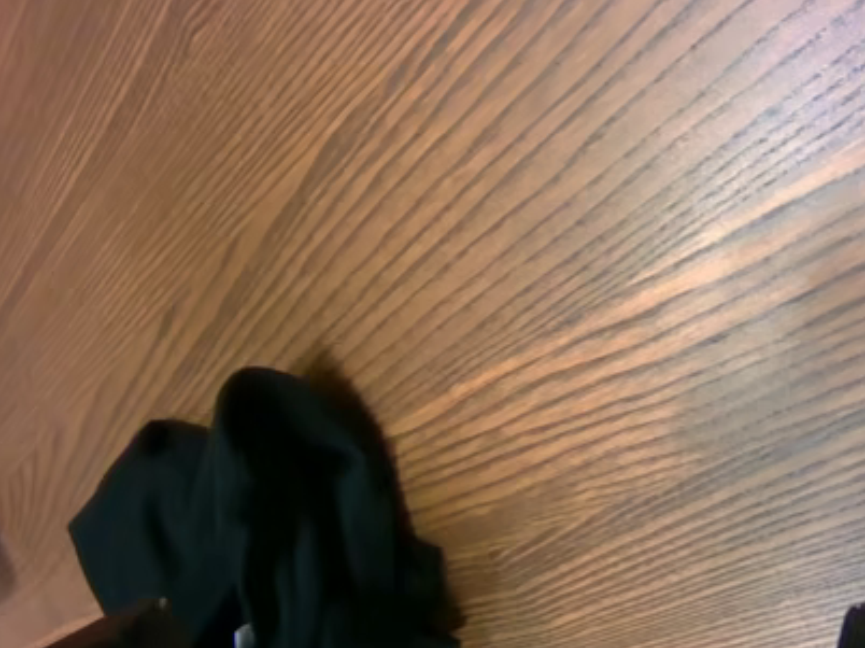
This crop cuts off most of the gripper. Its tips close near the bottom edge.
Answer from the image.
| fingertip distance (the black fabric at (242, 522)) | 23.6 centimetres |
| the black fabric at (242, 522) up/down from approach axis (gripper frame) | down: 10.8 centimetres |
